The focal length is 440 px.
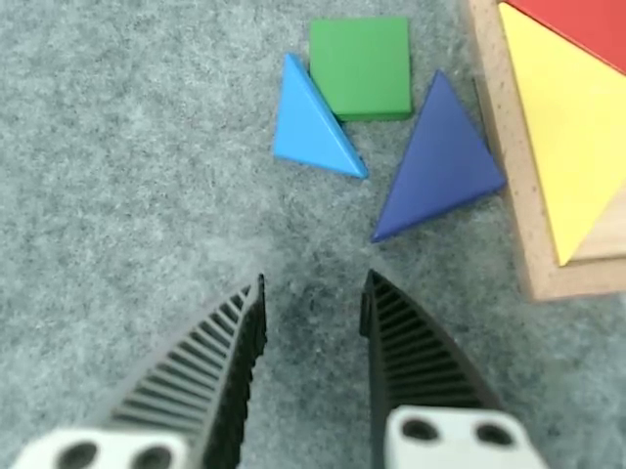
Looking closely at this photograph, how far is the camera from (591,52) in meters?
0.155

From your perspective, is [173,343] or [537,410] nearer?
[173,343]

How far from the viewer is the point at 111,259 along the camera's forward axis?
15.9 centimetres

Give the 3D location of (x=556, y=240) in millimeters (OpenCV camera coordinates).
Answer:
(78, 0, 142)

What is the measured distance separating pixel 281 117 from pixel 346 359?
0.085 meters

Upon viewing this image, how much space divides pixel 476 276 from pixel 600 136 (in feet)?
0.206

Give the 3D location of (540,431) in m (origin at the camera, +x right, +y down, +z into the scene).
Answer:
(0.071, 0.060, 0.138)

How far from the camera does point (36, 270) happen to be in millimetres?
161

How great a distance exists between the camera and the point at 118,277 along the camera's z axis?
6.19 inches

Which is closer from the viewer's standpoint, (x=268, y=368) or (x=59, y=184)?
(x=268, y=368)

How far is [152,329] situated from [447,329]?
100 mm

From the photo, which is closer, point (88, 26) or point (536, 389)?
point (536, 389)

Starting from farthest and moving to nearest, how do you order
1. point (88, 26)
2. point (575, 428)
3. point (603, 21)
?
point (88, 26) → point (603, 21) → point (575, 428)

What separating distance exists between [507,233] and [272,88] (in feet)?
0.327

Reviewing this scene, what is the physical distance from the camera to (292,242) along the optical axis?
0.503 ft

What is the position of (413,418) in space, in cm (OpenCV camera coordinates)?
(1.7, 3.1, 7.6)

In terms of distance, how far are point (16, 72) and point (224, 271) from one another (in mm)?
122

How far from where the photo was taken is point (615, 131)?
0.149m

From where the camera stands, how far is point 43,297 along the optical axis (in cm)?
15.9

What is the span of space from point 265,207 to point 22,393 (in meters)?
0.105

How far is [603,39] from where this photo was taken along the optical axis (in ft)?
0.511

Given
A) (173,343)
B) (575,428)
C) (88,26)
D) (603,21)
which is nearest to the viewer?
(173,343)

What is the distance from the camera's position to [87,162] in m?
0.168
